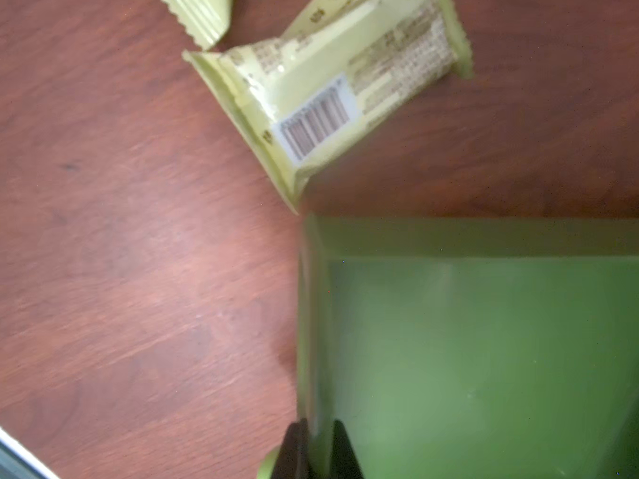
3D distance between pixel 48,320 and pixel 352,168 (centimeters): 14.5
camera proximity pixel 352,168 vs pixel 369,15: pixel 369,15
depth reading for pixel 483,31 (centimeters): 12.0
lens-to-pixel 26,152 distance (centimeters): 11.3
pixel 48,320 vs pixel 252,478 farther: pixel 252,478
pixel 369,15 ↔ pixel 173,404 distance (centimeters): 18.2
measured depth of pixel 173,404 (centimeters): 16.3
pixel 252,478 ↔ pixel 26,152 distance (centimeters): 19.3
